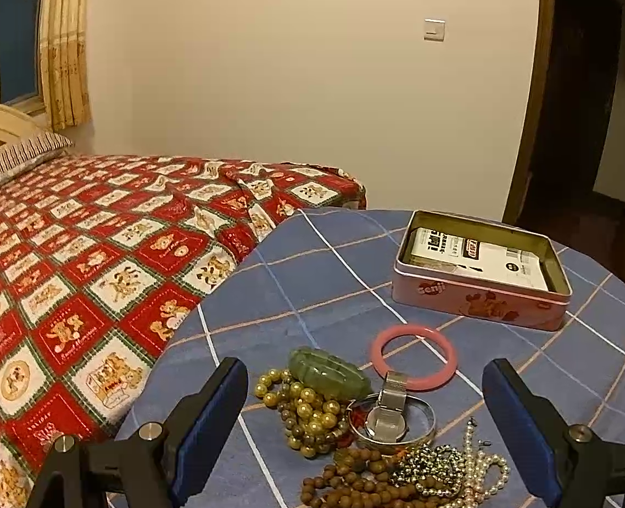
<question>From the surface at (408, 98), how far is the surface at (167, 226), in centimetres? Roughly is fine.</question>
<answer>124 cm.</answer>
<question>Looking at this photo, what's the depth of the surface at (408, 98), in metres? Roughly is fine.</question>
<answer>1.34 m.</answer>
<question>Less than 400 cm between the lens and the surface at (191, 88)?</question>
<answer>Yep.</answer>
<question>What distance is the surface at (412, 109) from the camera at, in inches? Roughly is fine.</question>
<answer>53 in.</answer>
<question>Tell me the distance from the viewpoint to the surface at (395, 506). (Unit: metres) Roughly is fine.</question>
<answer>0.15 m.</answer>
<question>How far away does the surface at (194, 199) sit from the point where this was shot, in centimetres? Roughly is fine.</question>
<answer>59 cm.</answer>
